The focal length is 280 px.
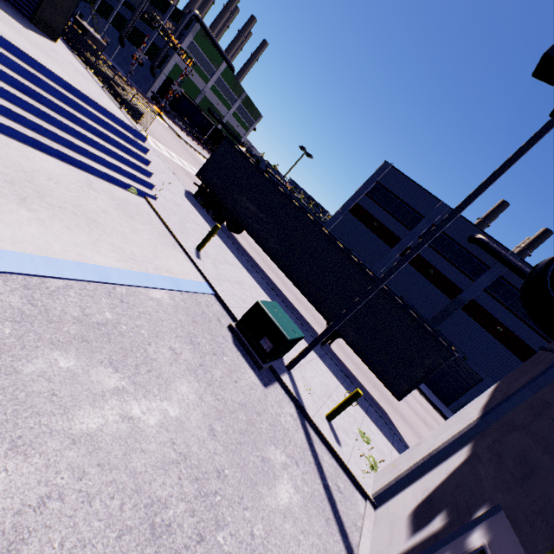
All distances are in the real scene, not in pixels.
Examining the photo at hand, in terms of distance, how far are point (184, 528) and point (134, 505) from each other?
2.21 ft

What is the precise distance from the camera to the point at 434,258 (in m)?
29.5

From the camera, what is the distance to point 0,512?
2338 millimetres

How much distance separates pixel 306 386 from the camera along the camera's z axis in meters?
8.08

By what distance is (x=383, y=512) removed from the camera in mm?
5789

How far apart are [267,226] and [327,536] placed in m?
11.5

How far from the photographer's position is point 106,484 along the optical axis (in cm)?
301

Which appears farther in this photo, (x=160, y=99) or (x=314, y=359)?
(x=160, y=99)

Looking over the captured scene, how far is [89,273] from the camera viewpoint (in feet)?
17.1

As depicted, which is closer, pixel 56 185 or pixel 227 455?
pixel 227 455

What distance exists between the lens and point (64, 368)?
3.62 meters

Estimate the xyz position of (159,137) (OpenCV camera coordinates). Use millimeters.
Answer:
(-11036, -13153, 26062)

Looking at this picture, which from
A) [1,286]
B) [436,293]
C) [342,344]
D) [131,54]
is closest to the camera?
[1,286]

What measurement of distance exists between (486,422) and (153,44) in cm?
7011

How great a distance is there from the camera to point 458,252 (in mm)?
28766

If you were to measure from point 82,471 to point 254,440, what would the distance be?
2885 millimetres

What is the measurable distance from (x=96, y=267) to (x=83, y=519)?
4137 mm

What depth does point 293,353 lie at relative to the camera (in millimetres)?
9195

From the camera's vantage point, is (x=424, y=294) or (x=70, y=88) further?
(x=424, y=294)

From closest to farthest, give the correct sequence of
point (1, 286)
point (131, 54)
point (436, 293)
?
point (1, 286)
point (436, 293)
point (131, 54)

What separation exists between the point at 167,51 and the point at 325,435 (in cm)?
6291

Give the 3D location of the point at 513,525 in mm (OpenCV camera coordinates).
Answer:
(2915, 3053, 3410)

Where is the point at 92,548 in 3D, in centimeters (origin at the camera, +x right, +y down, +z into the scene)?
(-171, 252, 257)
